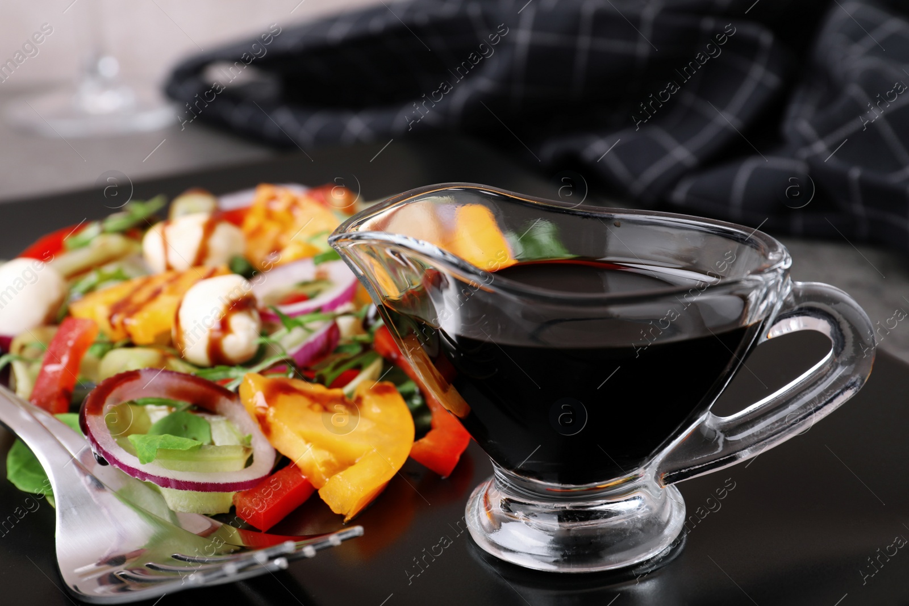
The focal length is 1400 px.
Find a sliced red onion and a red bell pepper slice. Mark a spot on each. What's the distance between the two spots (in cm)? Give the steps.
Sliced red onion: at (183, 393), depth: about 39.2 cm
Red bell pepper slice: at (442, 421), depth: about 39.6 cm
Offset in the image plane: about 7.3 cm
Depth offset = 39.6 - 39.2 = 0.4 cm
Distance = sqrt(offset in the image plane^2 + depth offset^2) = sqrt(7.3^2 + 0.4^2) = 7.3 cm
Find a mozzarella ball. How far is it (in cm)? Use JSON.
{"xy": [191, 242], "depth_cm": 50.8}
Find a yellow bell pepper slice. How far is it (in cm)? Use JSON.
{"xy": [334, 434], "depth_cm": 37.4}
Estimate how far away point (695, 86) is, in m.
0.696
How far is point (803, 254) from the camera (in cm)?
60.0
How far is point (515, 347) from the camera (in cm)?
32.9
